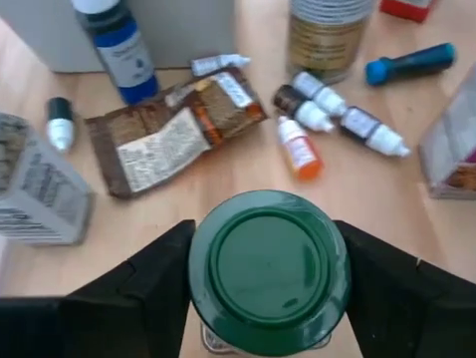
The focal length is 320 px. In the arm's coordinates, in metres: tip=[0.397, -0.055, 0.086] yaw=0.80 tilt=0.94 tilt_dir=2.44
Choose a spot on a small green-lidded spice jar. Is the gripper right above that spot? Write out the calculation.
Small green-lidded spice jar: at (270, 281)
Where the gripper would land: (264, 237)
Error right in the image ≈ 0.001 m
Error up in the image ≈ -0.023 m
Image right, in the arm's axes = (cos(yaw), sin(yaw)) = (cos(0.80), sin(0.80)) = (0.697, 0.717)
Image up, in the arm's axes = (-sin(yaw), cos(yaw)) = (-0.717, 0.697)
Move = error right × image right + error up × image up = 0.001 × (0.697, 0.717) + (-0.023) × (-0.717, 0.697) = (0.017, -0.015) m
New position = tip + move = (0.397, -0.055) + (0.017, -0.015) = (0.414, -0.070) m
Distance to move = √(0.017² + (-0.015)²) = 0.023 m
Lined up (within 0.02 m)? 0.023 ≥ 0.02, so no
